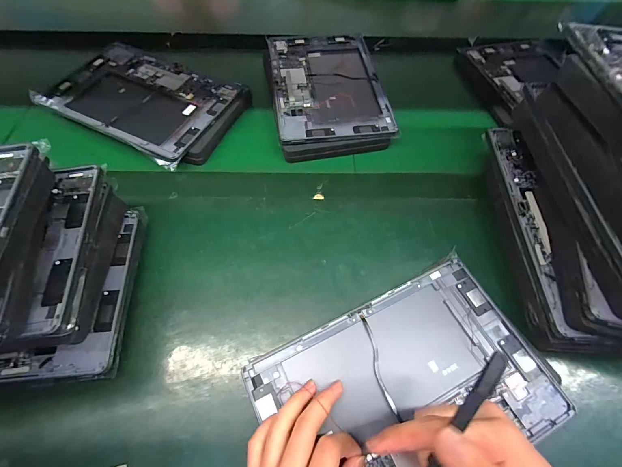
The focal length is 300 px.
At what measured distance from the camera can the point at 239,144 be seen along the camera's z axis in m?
0.455

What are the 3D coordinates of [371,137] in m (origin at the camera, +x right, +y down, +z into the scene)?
(0.088, -0.139, 0.433)

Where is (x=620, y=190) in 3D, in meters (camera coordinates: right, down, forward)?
(0.265, -0.037, 0.258)

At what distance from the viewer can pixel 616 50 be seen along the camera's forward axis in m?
0.295

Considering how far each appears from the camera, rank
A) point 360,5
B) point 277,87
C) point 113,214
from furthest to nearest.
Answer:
point 360,5 > point 277,87 > point 113,214

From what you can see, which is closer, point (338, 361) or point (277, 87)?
point (338, 361)

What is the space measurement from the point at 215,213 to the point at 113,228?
0.361 ft

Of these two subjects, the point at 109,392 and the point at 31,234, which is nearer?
the point at 31,234

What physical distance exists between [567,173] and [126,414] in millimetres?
482

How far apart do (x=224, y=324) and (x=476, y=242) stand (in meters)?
0.318

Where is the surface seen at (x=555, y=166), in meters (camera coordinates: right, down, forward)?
(0.250, -0.068, 0.307)

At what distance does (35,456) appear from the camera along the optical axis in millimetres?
272

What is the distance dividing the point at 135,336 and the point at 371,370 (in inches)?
9.54

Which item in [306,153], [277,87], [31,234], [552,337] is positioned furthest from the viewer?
[277,87]

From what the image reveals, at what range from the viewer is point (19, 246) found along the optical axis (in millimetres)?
219

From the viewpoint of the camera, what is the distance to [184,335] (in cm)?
31.4

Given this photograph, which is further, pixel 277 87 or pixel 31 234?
pixel 277 87

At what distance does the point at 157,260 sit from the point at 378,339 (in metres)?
0.264

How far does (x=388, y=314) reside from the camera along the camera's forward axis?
12.38 inches

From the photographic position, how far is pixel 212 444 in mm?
270

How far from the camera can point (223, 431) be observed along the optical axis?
274 mm

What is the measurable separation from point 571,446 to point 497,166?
0.960 ft

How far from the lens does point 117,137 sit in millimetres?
424
